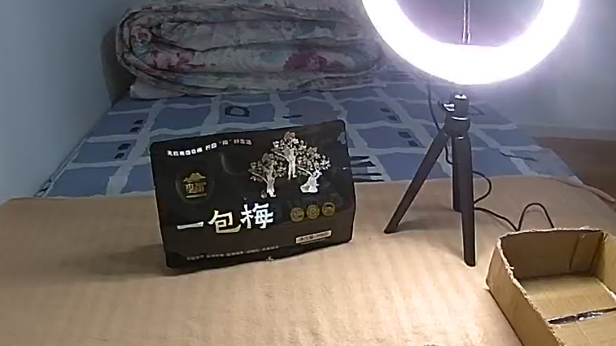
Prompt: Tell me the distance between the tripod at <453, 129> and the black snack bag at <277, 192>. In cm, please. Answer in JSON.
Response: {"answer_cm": 22.9}

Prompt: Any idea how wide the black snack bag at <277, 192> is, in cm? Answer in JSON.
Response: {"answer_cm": 15.2}

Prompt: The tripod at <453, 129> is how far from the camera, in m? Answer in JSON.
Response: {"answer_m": 0.574}

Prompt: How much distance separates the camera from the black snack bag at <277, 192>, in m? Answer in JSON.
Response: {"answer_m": 0.588}

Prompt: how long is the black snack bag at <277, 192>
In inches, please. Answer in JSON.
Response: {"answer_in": 9.2}

